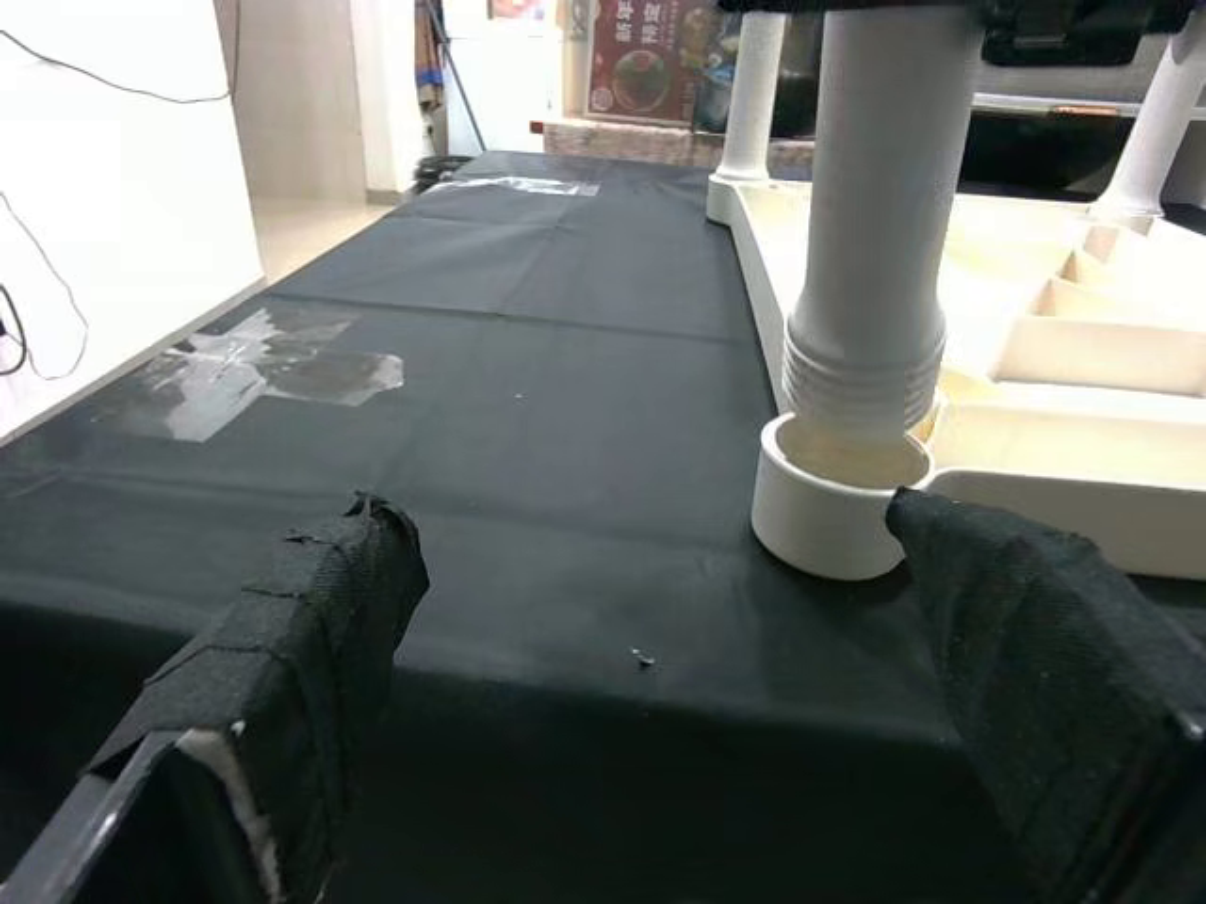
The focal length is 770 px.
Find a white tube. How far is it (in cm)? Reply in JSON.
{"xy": [897, 66], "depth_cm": 18.6}
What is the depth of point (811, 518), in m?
0.236
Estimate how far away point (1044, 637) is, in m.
0.074
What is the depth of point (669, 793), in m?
0.202
